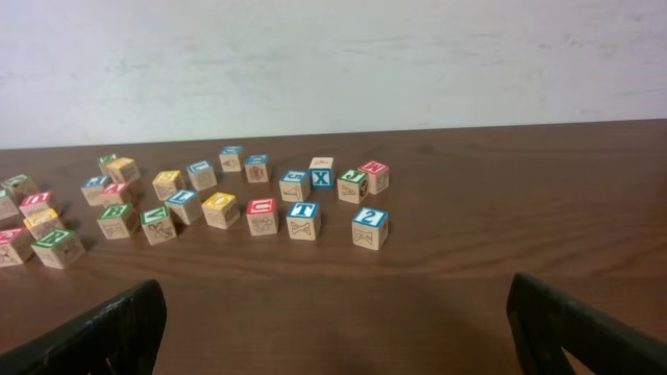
How much left-right adjustment before the fingers are lined up with the wooden block at (263, 209) (centimeters)? Roughly is fine.
=> left by 8
sideways offset the cube at (371, 219) vs gripper
Answer in centimeters. Roughly is fine.
=> right by 4
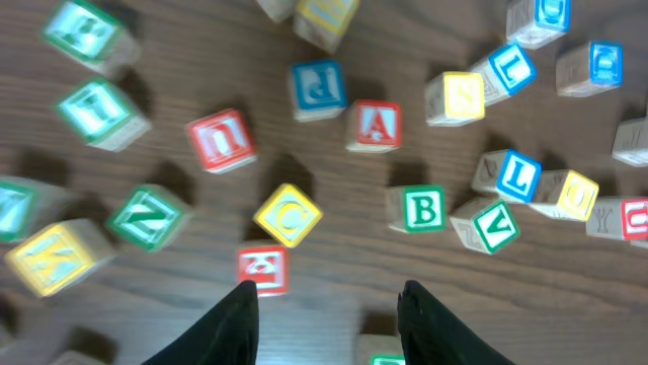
How much left-right adjustment before the fingers are lined up with the red-edged block at (219, 136) (centimeters)? Roughly is fine.
=> left by 6
sideways offset the wooden block at (590, 65) vs gripper
Answer in centimeters. Roughly is fine.
=> right by 20
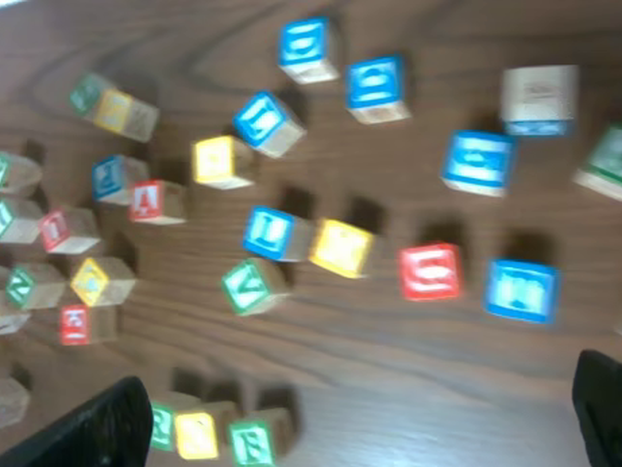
How much left-right adjustment before the fingers are lined up with the red-edged block at (429, 270) (centimeters)? Roughly is fine.
=> right by 5
sideways offset the cube at (522, 282) vs gripper
Answer in centimeters. Roughly is fine.
=> right by 9
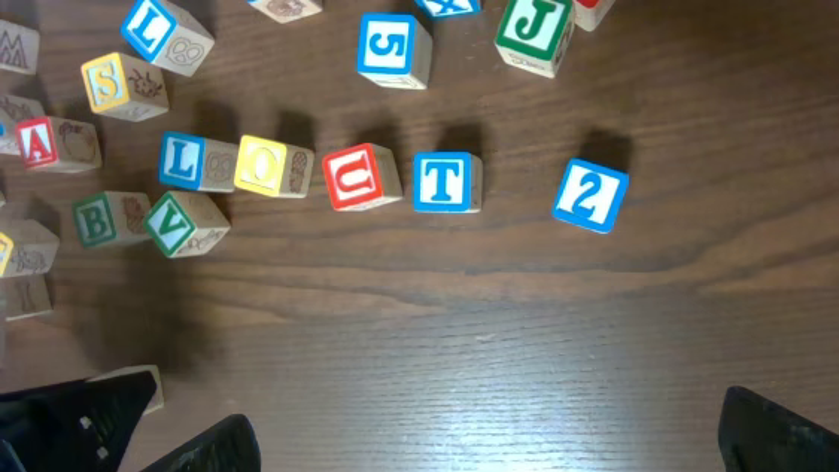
How much left-right adjustment before the fingers are lined up with the red-edged block at (362, 177) (centimeters)? Roughly is fine.
=> left by 6
sideways offset the cube at (395, 45) vs gripper
Answer in centimeters. Roughly is fine.
=> left by 4
